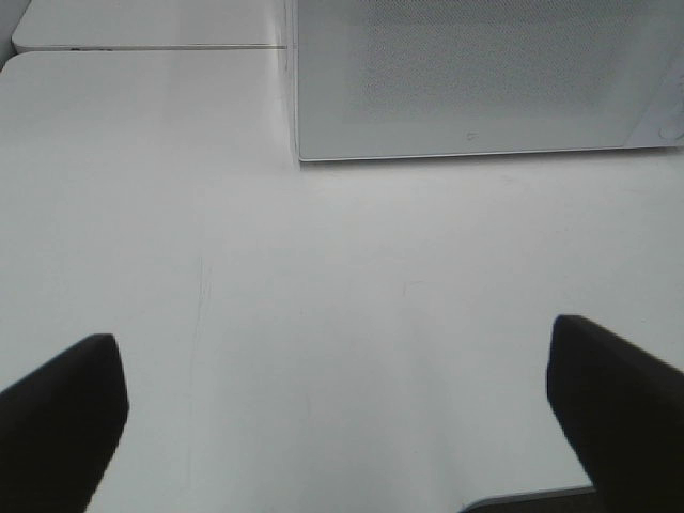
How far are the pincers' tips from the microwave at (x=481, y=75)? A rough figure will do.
Approx. 0.41 m
